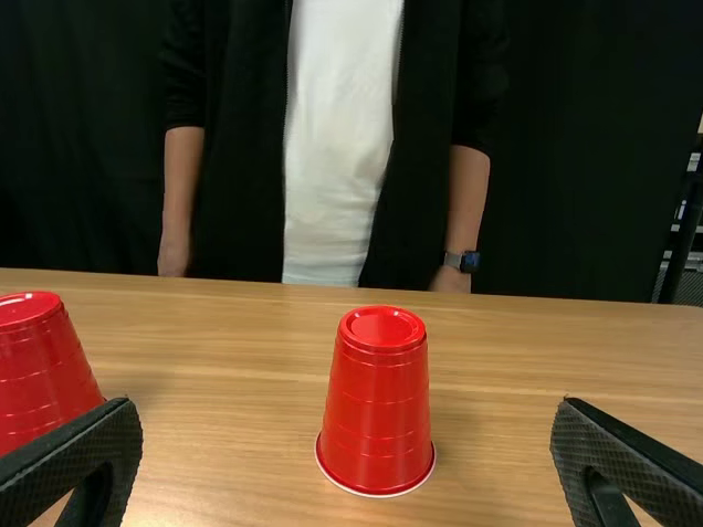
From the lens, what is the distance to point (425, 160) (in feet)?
2.070

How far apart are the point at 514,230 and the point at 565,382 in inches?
19.58

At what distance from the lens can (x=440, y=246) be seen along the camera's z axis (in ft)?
2.281

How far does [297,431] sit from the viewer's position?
14.26 inches

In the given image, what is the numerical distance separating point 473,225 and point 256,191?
0.348 meters

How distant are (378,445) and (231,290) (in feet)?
1.307

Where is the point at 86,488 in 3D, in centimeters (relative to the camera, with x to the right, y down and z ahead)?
(-5.1, 4.4, 8.1)

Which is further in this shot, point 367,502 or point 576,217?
point 576,217

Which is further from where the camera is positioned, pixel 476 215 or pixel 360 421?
pixel 476 215

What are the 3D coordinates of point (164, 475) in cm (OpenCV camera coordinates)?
(-14.0, 15.9, 31.4)

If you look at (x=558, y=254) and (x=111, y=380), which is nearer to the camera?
(x=111, y=380)

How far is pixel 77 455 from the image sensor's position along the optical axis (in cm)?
7.3

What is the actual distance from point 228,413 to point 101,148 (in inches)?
27.21

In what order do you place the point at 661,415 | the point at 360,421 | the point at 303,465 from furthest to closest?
1. the point at 661,415
2. the point at 303,465
3. the point at 360,421

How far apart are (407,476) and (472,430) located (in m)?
0.090

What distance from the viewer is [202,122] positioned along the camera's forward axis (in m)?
0.708

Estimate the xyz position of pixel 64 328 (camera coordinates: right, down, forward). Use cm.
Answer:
(-22.3, 5.1, 32.7)

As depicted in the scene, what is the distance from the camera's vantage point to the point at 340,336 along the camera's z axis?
11.74 inches

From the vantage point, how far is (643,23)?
2.518 feet

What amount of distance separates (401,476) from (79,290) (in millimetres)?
549

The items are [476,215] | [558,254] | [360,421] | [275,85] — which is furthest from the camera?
[558,254]

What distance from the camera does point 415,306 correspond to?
0.594 metres

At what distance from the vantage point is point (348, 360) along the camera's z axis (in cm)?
29.1
